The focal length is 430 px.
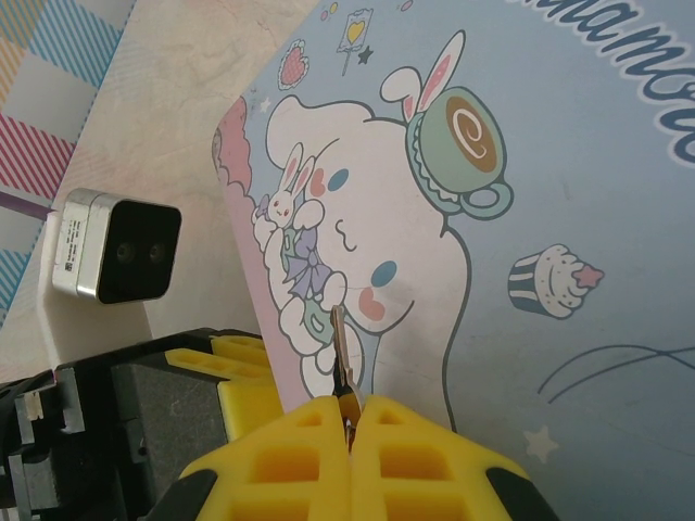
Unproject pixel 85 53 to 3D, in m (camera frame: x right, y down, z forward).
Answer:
(-0.356, -0.288, 0.585)

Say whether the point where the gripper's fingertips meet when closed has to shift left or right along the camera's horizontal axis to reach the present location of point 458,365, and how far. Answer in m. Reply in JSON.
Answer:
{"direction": "right", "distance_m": 0.024}

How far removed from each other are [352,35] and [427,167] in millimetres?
60

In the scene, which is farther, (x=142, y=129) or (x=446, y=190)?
(x=142, y=129)

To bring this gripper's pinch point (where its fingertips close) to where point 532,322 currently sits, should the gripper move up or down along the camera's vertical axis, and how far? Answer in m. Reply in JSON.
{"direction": "up", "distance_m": 0.023}

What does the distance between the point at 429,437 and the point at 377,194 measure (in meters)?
0.065

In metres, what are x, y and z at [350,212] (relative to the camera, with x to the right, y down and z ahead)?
(0.002, -0.014, 0.121)

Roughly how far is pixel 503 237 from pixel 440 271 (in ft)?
0.053

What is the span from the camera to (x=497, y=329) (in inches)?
3.49

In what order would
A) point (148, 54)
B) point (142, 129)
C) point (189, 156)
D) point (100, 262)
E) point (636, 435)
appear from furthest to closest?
point (148, 54)
point (142, 129)
point (189, 156)
point (100, 262)
point (636, 435)

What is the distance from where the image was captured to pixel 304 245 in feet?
0.425

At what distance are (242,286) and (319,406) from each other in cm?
18.8

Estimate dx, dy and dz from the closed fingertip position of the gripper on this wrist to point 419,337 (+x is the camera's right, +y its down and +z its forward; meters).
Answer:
(0.017, -0.018, 0.007)

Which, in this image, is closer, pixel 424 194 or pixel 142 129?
pixel 424 194

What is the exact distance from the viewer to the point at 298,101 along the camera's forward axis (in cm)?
14.6

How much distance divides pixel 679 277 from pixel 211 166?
0.306 metres

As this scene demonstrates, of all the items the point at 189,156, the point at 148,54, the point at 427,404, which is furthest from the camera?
the point at 148,54

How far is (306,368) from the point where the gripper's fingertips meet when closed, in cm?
3.0

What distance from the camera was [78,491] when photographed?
13.7cm

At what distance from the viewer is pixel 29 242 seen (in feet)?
1.999

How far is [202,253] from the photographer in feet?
0.988

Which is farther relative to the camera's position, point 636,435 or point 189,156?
point 189,156

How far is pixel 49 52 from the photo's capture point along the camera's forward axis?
558mm

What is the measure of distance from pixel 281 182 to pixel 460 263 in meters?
0.071

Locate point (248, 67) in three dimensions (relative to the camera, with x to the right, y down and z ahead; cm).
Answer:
(-7.2, -14.9, 32.6)

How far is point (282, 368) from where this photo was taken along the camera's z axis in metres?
0.127

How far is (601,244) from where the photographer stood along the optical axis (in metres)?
0.080
